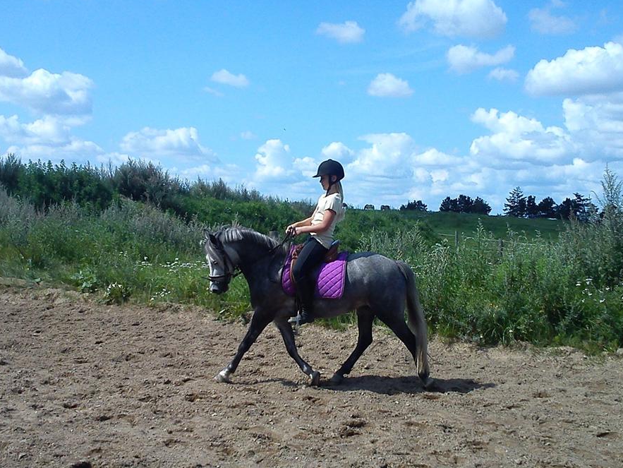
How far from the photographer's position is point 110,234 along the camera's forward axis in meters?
15.5

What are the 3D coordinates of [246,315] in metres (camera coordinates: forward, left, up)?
(10.48, 1.04, -1.31)

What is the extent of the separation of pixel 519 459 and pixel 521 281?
4.73m

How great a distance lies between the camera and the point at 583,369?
26.0 ft

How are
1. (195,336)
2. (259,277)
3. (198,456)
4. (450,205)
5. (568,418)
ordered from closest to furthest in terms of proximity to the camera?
(198,456)
(568,418)
(259,277)
(195,336)
(450,205)

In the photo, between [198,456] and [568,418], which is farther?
[568,418]

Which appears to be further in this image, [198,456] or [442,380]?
[442,380]

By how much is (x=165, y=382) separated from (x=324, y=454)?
275cm

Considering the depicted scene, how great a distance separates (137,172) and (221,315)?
53.4 ft

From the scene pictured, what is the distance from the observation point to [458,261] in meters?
10.2

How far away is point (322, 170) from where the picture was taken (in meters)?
7.01

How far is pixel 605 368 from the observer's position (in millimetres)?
7961

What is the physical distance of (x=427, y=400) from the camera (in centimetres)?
672

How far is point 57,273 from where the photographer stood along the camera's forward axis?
13.1 metres

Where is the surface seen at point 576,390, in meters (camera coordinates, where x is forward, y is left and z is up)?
(7.11, -2.86, -1.68)

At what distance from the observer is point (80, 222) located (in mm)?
16747

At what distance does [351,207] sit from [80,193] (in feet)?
37.6

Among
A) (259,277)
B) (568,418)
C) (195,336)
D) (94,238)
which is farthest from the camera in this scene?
(94,238)

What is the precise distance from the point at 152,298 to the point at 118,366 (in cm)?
369

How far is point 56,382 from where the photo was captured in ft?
23.3

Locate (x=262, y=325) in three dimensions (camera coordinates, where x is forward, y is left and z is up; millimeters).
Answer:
(7475, 565, -1041)

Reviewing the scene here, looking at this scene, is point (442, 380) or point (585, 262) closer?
point (442, 380)

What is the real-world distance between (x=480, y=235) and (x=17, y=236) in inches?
407
